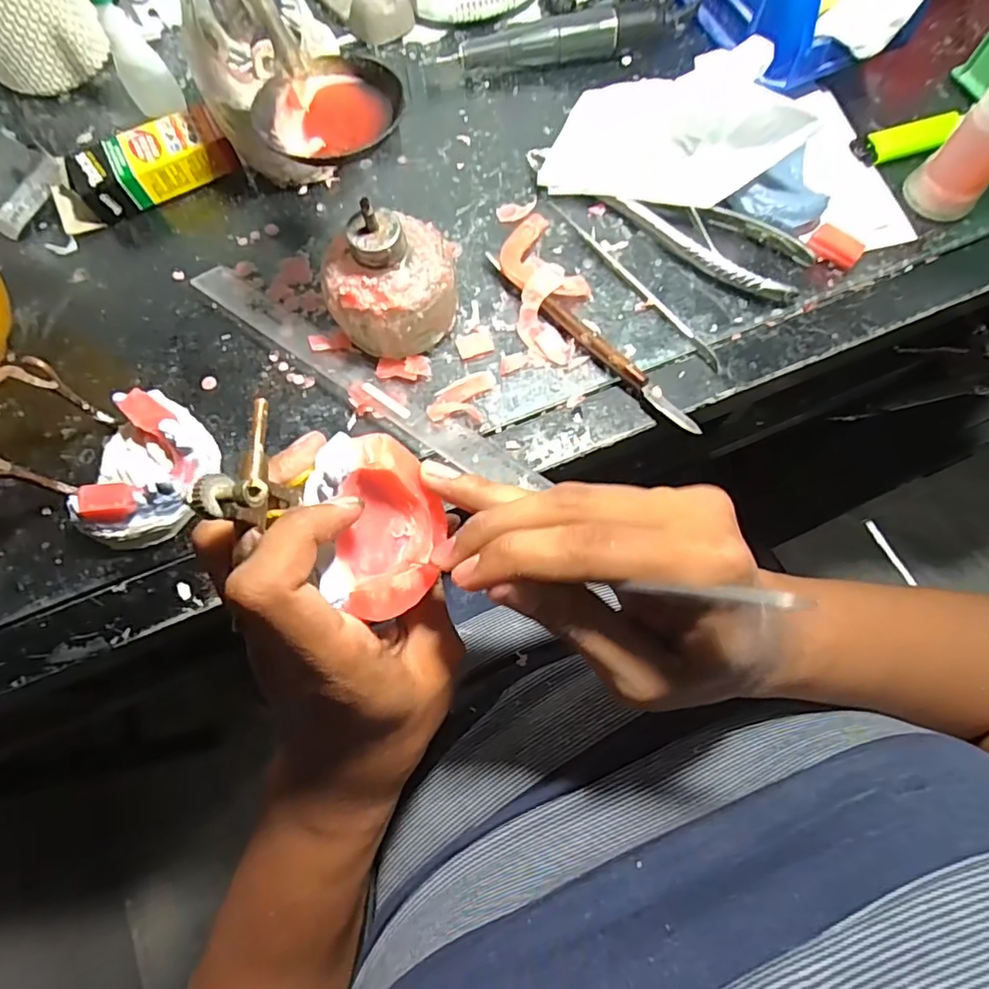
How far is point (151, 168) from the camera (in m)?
0.36
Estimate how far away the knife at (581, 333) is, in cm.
33.5
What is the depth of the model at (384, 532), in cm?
22.5
